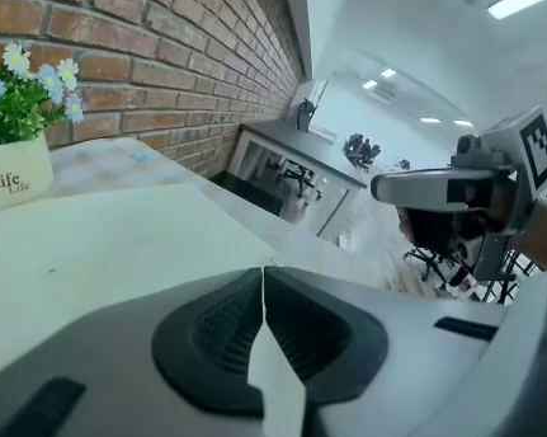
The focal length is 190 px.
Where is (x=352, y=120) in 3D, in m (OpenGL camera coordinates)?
(2.053, 2.410, -4.293)

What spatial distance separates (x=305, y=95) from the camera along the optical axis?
228.4 centimetres

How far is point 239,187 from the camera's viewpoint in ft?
3.30

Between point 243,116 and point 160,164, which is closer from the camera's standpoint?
point 160,164

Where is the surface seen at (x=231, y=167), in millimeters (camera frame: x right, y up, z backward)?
(-266, 323, -1167)

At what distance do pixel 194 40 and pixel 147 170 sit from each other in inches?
15.00

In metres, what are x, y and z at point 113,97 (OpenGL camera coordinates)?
(-0.314, 0.223, -0.252)

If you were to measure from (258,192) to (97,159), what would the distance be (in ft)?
2.71

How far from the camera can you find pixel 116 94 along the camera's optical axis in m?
0.26

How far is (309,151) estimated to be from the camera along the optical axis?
3.561 ft

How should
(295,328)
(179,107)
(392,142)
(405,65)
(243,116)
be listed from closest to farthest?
(295,328), (179,107), (243,116), (405,65), (392,142)

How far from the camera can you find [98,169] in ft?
0.78

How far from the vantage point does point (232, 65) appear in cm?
57.7

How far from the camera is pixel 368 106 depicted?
158.37 inches

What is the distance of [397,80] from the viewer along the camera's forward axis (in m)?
3.39

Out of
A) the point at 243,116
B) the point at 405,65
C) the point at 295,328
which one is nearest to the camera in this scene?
the point at 295,328

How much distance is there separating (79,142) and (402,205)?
0.50 metres

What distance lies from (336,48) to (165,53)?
2778mm

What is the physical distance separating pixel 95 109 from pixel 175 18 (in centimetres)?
27.2

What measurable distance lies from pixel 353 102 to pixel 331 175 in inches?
171.30

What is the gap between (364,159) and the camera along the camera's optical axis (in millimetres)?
4555

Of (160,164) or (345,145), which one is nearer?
(160,164)

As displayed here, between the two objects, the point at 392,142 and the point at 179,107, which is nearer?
the point at 179,107
